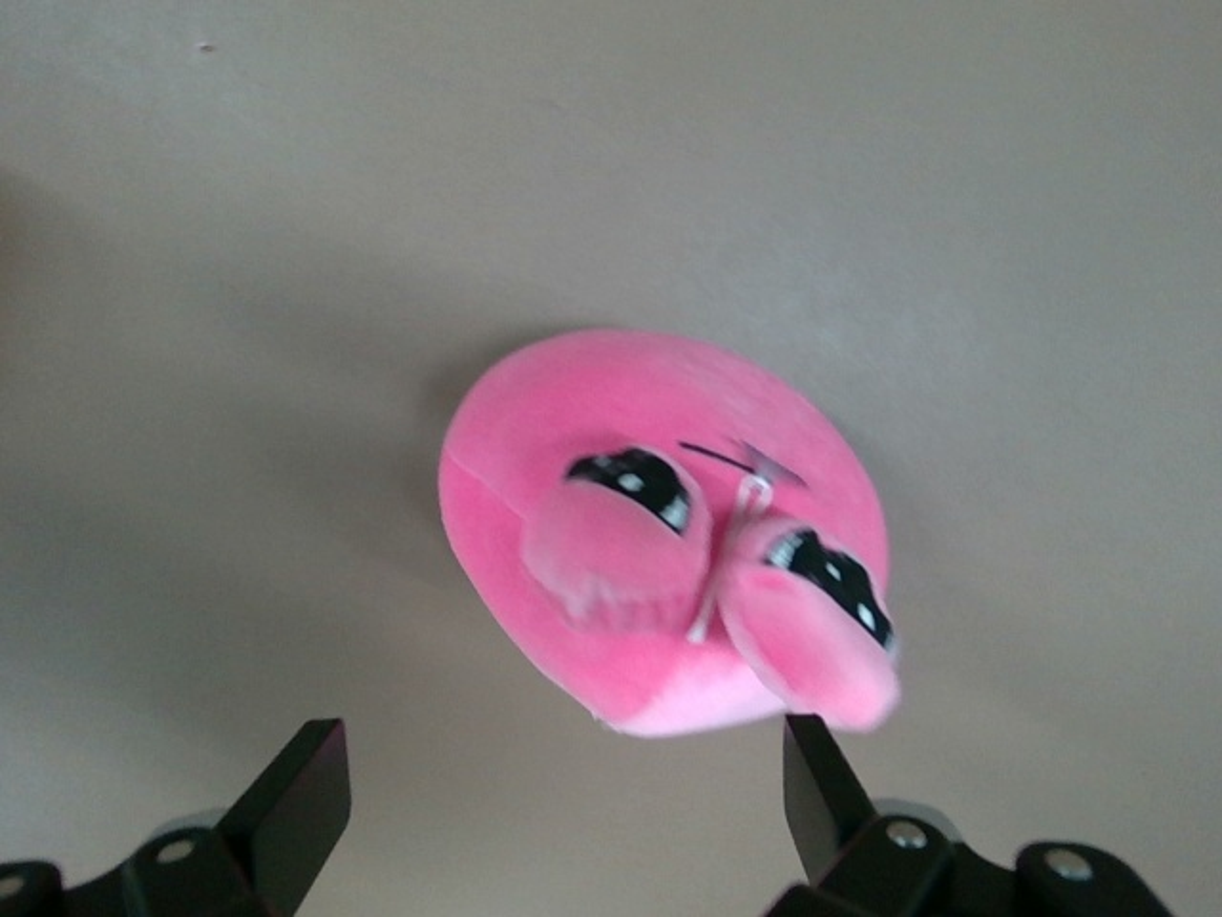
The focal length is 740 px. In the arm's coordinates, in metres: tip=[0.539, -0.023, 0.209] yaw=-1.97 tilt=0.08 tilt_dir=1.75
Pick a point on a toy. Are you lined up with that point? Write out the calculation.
Toy: at (659, 516)
Spot straight below the gripper: (616, 512)
Offset right in the picture ≈ 0.021 m
Offset up in the picture ≈ 0.040 m
Picture right, in the arm's axes = (cos(yaw), sin(yaw)) = (cos(-1.97), sin(-1.97)) = (-0.389, -0.921)
Picture up, in the arm's axes = (-sin(yaw), cos(yaw)) = (0.921, -0.389)
Move = offset right × picture right + offset up × picture up = 0.021 × (-0.389, -0.921) + 0.040 × (0.921, -0.389) = (0.029, -0.035) m
Goal = tip + move = (0.539, -0.023) + (0.029, -0.035) = (0.568, -0.058) m
Length of the move = √(0.029² + (-0.035)²) = 0.045 m
Lined up (within 0.02 m)? 0.045 ≥ 0.02, so no
